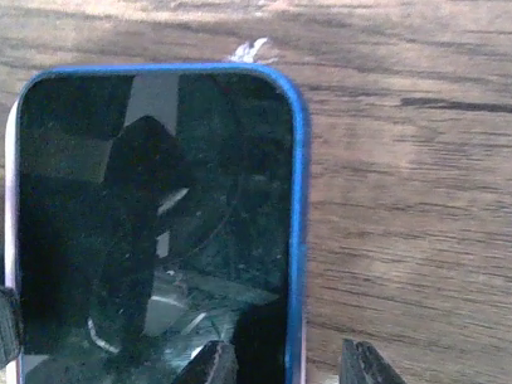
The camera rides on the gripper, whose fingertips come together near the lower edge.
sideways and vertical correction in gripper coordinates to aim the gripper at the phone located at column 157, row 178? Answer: Left by 2.7 centimeters, up by 3.2 centimeters
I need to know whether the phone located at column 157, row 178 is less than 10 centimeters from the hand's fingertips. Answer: Yep
